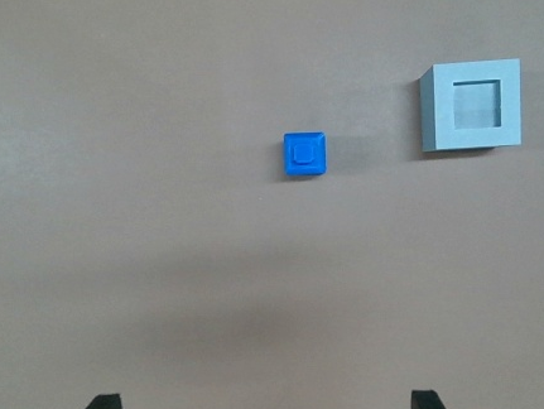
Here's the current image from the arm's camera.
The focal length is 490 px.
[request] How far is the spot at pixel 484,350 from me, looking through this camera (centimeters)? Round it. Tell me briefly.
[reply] Relative to the camera, the spot at pixel 484,350 sits at a depth of 60 centimeters.
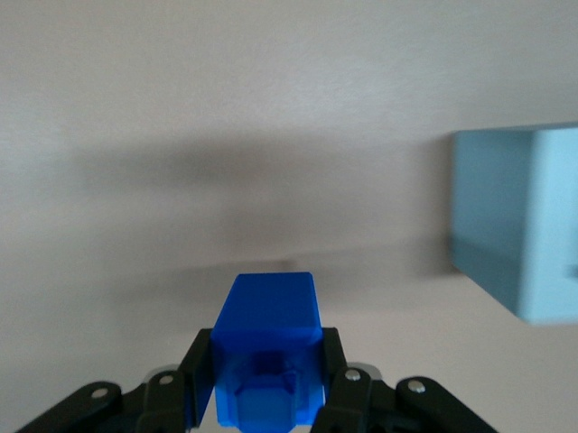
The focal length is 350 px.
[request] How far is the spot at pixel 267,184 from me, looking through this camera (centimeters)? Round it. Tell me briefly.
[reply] Relative to the camera, the spot at pixel 267,184 sits at a depth of 24 centimeters.
